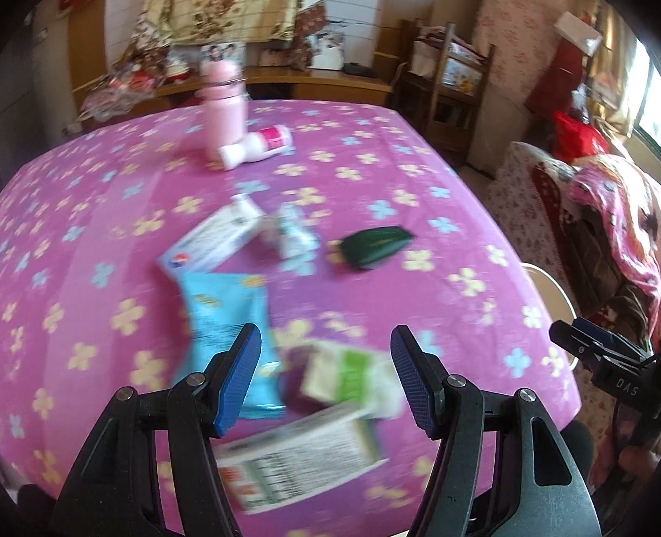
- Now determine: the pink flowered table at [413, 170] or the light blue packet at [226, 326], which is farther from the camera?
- The pink flowered table.
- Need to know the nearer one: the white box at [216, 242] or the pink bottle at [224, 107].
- That would be the white box.
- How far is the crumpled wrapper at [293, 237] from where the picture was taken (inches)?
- Roughly 9.8 in.
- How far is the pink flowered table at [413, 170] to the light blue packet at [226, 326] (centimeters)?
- My estimate is 41.1 cm.
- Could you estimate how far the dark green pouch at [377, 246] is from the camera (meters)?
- Roughly 0.265 m.
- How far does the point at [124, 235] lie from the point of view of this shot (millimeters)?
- It's about 257 mm away.
